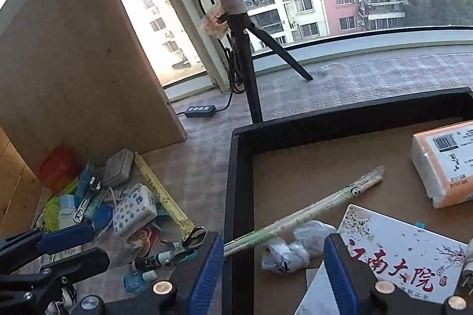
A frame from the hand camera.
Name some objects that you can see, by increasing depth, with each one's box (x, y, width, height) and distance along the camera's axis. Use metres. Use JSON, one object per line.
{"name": "crumpled plastic bag", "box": [261, 238, 49, 36], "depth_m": 0.243}
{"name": "crumpled plastic bag", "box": [292, 220, 45, 37], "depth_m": 0.248}
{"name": "yellow ruler", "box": [134, 153, 61, 87], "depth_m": 0.304}

